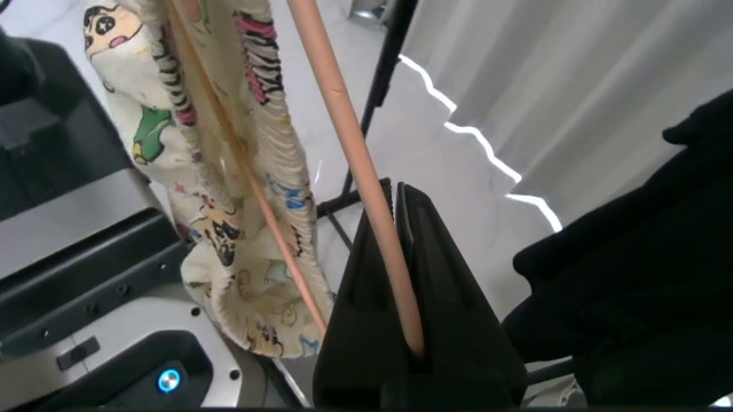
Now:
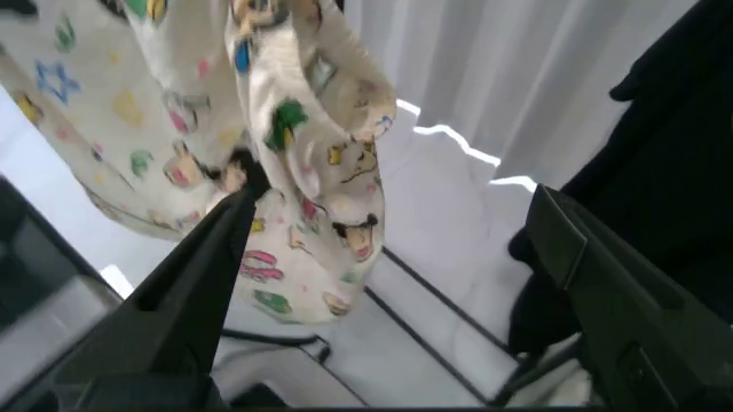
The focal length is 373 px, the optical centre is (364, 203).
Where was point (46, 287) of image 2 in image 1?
[93, 174]
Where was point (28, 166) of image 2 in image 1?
hidden
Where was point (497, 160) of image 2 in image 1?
[518, 177]
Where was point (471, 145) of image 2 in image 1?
[496, 155]
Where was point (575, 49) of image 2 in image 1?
[629, 86]
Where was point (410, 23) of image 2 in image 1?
[471, 18]
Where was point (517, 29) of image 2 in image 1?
[576, 51]
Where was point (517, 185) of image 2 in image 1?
[531, 205]
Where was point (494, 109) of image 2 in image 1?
[530, 125]
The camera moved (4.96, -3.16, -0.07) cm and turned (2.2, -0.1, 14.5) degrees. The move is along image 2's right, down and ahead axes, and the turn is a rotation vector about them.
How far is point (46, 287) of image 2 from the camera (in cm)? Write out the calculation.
Same point in image 1: (93, 174)
Lens distortion: too large to triangulate
Estimated depth ≈ 34.5 cm
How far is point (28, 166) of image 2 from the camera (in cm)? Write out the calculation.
Same point in image 1: hidden, so can't triangulate
Estimated depth ≈ 138.1 cm
